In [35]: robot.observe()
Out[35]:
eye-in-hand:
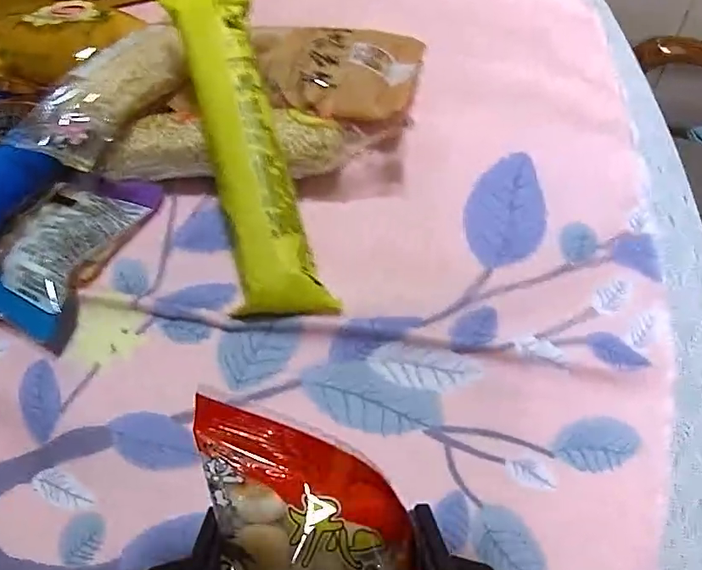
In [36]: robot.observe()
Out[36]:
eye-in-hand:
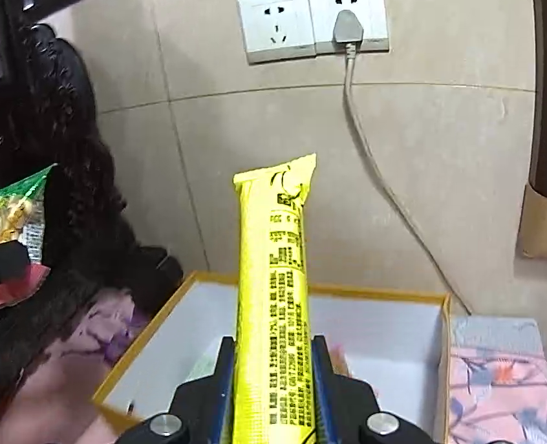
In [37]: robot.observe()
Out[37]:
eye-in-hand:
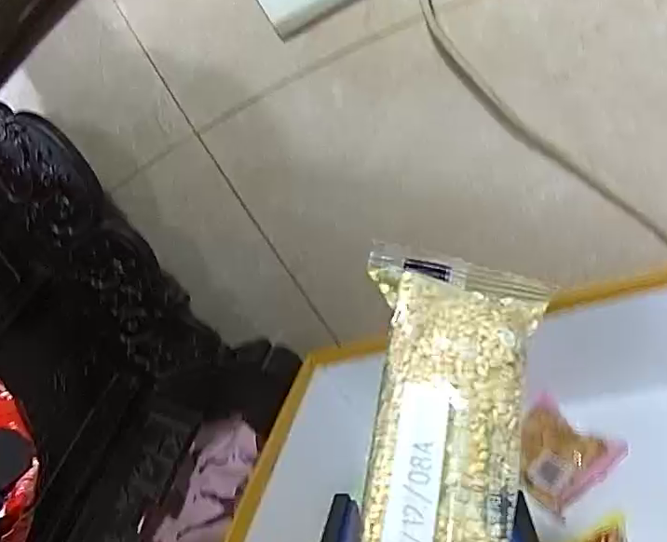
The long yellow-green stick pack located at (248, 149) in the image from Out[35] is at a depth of 15.3 cm.
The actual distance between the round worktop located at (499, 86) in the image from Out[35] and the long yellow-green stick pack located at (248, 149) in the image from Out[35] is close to 13.3 cm.
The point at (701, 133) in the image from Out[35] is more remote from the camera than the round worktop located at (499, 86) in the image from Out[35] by 36.1 cm.
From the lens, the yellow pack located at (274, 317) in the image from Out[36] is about 10.7 cm away.
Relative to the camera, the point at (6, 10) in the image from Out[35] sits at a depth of 26.5 cm.
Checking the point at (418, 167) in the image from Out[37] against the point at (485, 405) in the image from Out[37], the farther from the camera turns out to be the point at (418, 167) in the image from Out[37].
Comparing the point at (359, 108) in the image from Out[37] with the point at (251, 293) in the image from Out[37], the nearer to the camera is the point at (359, 108) in the image from Out[37].
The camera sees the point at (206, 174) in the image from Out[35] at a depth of 19.0 cm.
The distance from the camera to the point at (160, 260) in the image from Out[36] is 57.8 cm.
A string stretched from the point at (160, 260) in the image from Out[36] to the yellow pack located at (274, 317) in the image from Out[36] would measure 50.1 cm.
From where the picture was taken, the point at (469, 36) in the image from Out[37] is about 41.0 cm away.
